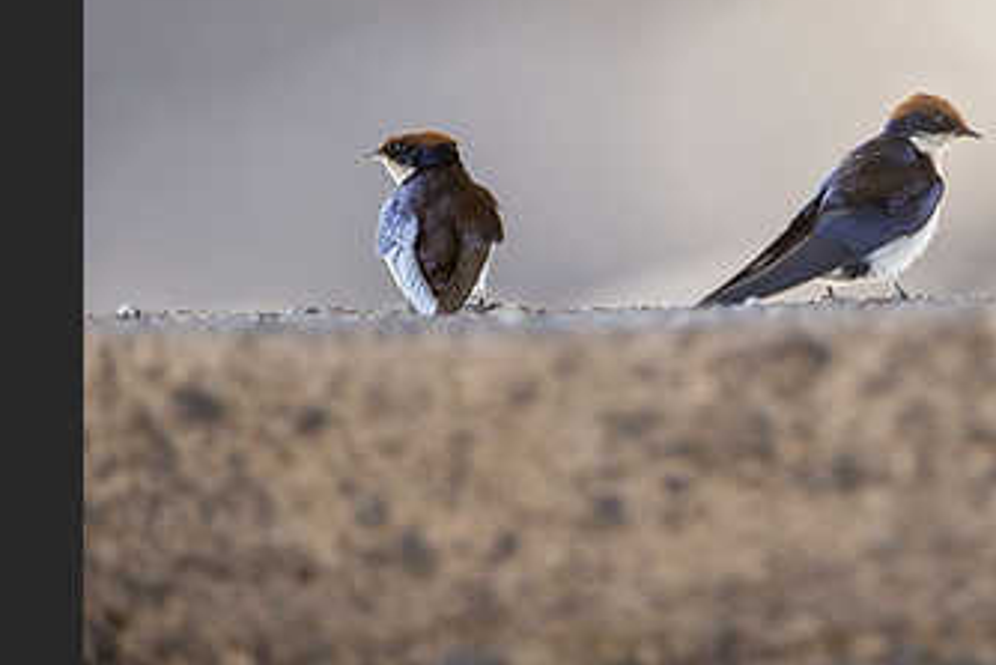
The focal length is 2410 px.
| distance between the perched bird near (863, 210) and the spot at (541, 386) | 318 mm |
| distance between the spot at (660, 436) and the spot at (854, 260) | 298 mm |
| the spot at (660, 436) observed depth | 635 mm |
